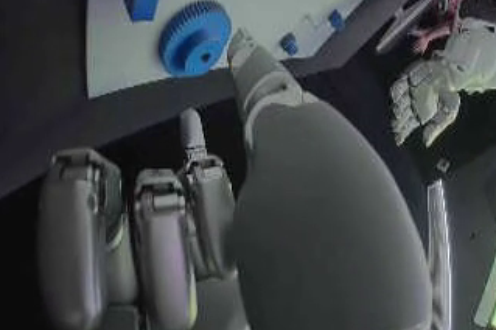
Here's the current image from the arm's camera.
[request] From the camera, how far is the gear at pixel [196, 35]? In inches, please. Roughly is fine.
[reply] 5 in
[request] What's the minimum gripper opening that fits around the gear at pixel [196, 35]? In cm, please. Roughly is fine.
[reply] 6 cm
